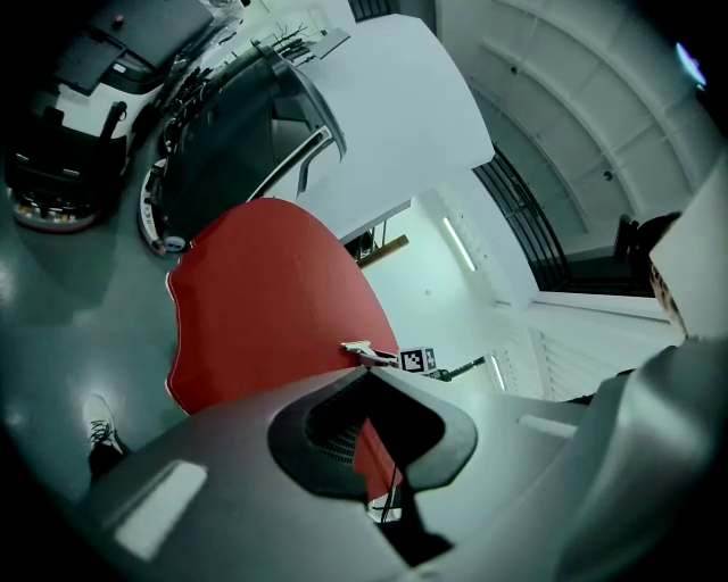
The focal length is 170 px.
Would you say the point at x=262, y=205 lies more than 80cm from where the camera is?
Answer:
No.
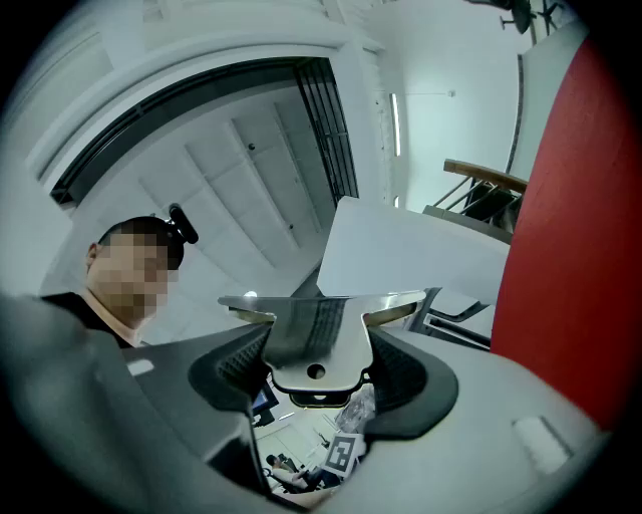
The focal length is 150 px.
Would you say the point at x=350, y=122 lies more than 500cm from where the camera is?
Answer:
No.
